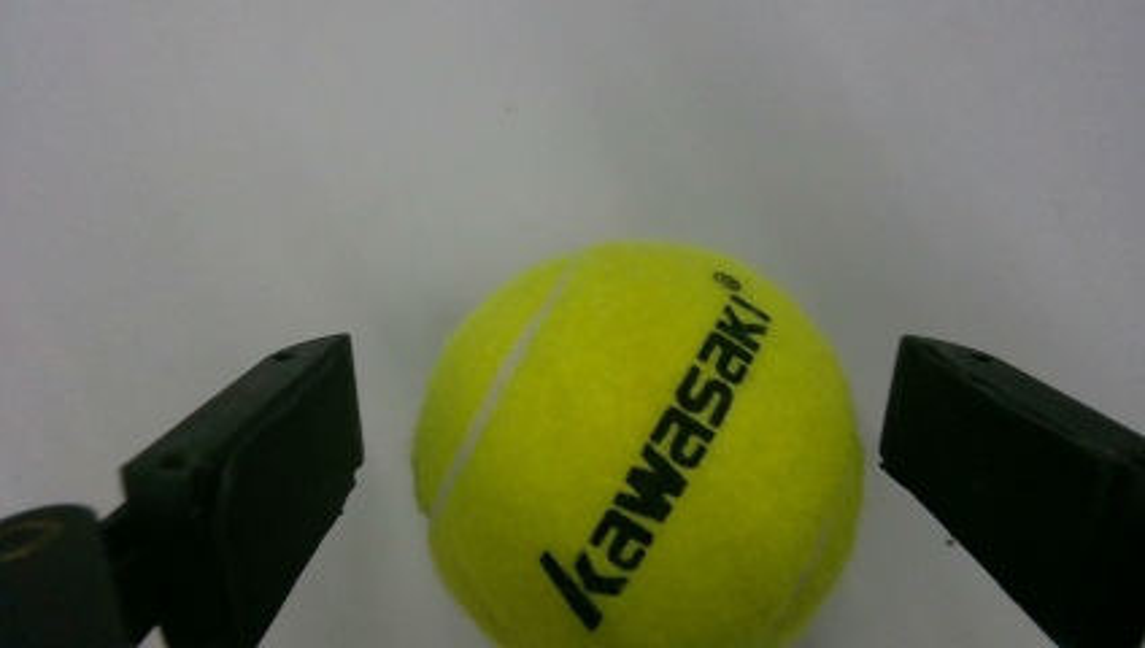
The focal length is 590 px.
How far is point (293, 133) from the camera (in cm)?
13.3
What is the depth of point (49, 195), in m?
0.13
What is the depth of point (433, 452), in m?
0.07
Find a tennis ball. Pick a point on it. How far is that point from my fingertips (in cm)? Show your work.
Where the fingertips would meet: pixel (618, 357), depth ≈ 11.2 cm
Tennis ball: pixel (638, 446), depth ≈ 7.5 cm
Forward = object depth − fingertip depth = 7.5 − 11.2 = -3.7 cm
Right of the fingertips ≈ 0.0 cm
Down from the fingertips ≈ 0.9 cm
Distance = √(forward² + right² + down²) = √((-3.7)² + 0.0² + 0.9²) = 3.8 cm
